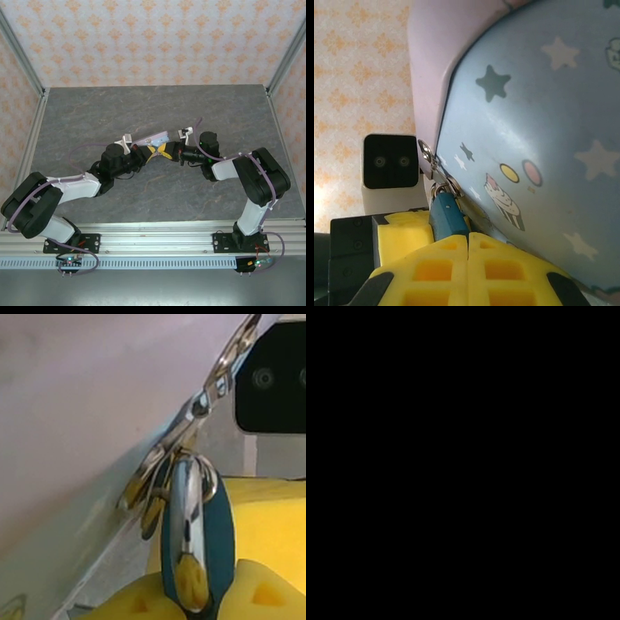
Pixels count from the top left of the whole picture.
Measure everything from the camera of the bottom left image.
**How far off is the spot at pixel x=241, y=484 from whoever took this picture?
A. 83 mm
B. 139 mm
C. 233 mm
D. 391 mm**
B

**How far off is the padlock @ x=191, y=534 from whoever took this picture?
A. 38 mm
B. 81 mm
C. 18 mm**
B

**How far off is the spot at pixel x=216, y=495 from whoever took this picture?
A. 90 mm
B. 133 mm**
A

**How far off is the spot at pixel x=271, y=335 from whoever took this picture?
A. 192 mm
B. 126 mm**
A

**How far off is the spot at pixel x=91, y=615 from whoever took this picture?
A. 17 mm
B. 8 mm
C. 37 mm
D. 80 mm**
D

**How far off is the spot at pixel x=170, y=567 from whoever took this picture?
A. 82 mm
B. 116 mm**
A

